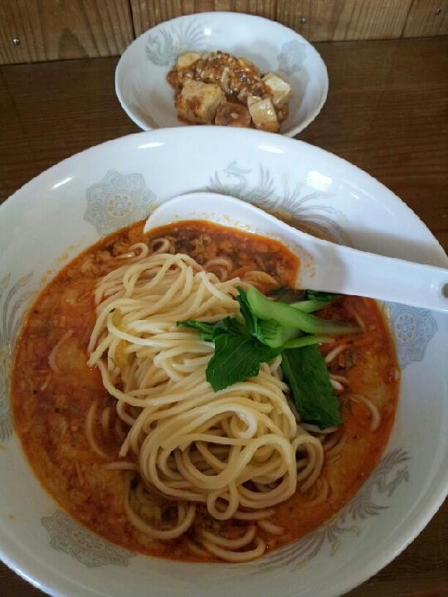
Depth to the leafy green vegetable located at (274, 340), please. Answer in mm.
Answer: The leafy green vegetable located at (274, 340) lies at roughly 367 millimeters from the camera.
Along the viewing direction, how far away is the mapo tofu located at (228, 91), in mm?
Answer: In this image, the depth of the mapo tofu located at (228, 91) is roughly 491 millimeters.
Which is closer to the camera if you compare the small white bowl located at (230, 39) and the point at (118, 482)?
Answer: In the depth comparison of the small white bowl located at (230, 39) and the point at (118, 482), the closer one is the point at (118, 482).
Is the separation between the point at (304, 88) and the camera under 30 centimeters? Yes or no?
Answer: No.
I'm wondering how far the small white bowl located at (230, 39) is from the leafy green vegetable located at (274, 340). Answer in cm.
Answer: The segment joining the leafy green vegetable located at (274, 340) and the small white bowl located at (230, 39) has a length of 24.0 centimeters.
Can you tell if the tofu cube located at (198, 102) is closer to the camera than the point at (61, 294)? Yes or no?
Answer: No.
